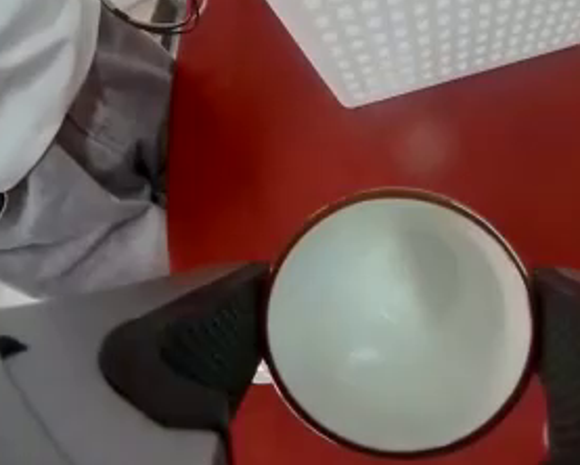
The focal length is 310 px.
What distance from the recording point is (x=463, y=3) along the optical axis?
14.6 cm

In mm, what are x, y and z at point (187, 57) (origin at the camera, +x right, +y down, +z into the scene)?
(-163, -235, 418)

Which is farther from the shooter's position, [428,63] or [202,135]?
[202,135]

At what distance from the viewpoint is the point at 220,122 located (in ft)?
1.19

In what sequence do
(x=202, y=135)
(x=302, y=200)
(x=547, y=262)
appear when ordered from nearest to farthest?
1. (x=547, y=262)
2. (x=302, y=200)
3. (x=202, y=135)

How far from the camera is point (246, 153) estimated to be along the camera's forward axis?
340 millimetres

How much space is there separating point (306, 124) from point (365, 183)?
0.09 meters

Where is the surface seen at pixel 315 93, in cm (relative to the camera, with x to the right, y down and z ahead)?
(2.1, -14.3, 31.1)

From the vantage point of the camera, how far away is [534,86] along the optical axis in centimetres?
20.3

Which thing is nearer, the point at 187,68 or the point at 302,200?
the point at 302,200

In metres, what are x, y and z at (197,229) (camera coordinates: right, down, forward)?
(-0.096, -0.001, 0.354)

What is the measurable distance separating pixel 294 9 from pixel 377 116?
14.4cm

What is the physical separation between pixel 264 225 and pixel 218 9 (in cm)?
34.5

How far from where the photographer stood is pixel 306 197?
0.30 m

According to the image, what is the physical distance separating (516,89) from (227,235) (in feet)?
1.04

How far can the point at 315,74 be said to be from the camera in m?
0.32

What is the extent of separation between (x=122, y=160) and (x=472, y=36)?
1.269 feet

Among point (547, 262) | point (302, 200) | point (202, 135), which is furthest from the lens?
point (202, 135)

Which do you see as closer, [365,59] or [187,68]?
[365,59]

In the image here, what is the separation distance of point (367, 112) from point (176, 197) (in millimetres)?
234

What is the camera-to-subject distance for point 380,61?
0.702 feet

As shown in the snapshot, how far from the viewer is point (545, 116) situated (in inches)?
7.85

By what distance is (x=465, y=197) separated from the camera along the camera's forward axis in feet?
0.77
